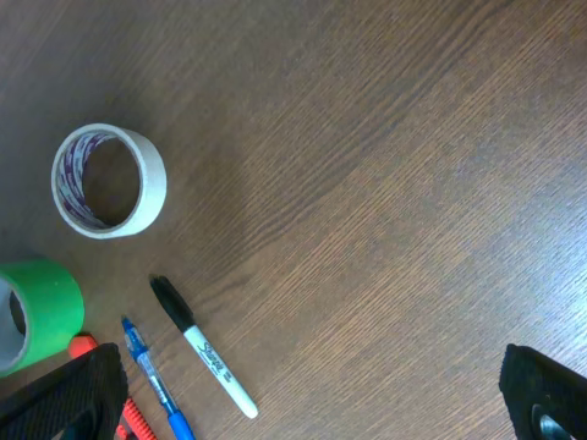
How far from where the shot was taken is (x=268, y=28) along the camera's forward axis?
301mm

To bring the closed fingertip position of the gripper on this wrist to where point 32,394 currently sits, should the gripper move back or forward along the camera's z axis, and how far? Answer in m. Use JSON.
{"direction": "back", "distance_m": 0.025}

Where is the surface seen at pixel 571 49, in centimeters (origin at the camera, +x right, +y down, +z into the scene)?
(18.0, -11.0, 24.4)

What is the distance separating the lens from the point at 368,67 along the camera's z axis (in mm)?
281

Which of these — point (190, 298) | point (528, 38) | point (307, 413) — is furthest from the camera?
point (190, 298)

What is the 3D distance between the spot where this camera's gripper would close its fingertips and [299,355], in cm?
22.3

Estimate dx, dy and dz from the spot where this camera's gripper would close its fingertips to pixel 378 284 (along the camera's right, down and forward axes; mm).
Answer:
(57, 12, 192)

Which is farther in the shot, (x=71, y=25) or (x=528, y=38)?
(x=71, y=25)

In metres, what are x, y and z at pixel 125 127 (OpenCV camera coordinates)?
(-0.140, -0.077, 0.340)

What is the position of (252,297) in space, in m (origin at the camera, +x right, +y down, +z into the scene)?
(-0.032, 0.061, 0.315)

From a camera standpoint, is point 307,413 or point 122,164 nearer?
point 307,413

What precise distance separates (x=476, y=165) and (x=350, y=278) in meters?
0.119

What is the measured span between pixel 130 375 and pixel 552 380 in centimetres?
35.2

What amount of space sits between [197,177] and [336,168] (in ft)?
0.373

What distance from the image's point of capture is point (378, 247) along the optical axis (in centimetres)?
28.6

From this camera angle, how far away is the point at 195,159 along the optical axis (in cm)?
32.3

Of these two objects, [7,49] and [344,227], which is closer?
[344,227]

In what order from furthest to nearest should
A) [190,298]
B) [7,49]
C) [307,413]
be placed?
[7,49] → [190,298] → [307,413]

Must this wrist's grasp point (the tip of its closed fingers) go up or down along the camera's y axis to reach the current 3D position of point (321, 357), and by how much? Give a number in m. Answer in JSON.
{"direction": "down", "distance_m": 0.070}

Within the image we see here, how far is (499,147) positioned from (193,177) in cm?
22.9

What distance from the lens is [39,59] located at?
14.25 inches

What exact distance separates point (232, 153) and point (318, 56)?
0.320ft

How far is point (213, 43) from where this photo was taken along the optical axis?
12.37 inches

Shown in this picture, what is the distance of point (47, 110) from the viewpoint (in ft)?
1.188

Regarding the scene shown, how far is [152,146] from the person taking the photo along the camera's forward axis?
12.90 inches

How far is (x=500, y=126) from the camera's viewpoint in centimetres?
25.8

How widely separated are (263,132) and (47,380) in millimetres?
251
